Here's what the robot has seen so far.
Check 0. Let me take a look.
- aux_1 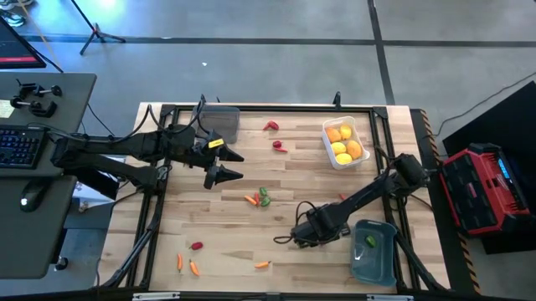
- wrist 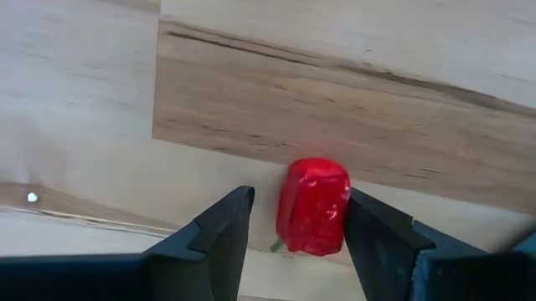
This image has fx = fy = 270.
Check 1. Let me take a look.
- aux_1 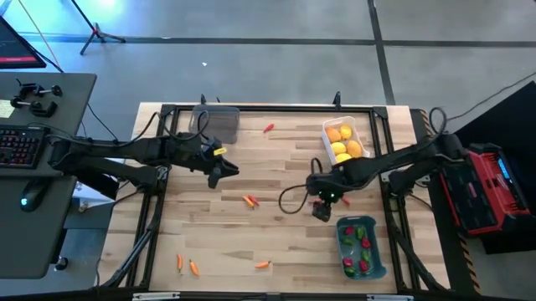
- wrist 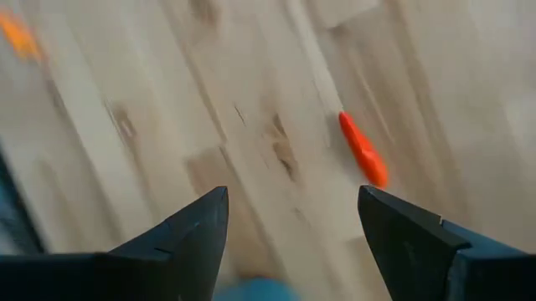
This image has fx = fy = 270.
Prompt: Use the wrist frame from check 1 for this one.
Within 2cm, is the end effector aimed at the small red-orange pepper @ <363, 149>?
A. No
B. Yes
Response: A

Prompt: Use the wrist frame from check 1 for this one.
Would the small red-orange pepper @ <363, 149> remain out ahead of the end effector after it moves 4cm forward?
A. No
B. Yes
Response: B

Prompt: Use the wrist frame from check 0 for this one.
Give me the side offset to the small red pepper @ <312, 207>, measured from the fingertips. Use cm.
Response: right: 0.3cm

